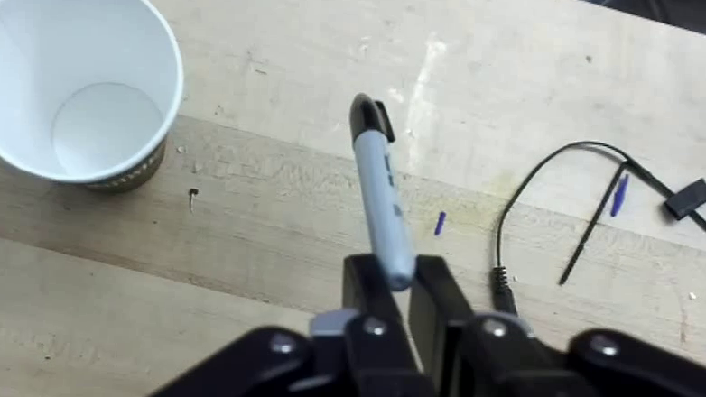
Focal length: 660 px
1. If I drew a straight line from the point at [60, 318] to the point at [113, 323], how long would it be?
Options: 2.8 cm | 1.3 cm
2.8 cm
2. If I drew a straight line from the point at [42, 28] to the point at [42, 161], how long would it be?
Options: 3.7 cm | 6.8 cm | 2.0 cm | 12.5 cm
6.8 cm
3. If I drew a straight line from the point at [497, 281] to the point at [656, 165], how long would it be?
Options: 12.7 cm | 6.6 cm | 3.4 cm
12.7 cm
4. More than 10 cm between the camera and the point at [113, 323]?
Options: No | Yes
Yes
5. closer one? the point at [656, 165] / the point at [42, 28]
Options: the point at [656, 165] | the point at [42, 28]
the point at [42, 28]
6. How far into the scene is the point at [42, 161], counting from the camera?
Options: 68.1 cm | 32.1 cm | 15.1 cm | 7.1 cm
32.1 cm
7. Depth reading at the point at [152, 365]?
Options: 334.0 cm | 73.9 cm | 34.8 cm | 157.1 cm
34.8 cm
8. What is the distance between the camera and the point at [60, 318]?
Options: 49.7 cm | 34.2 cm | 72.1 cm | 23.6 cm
34.2 cm
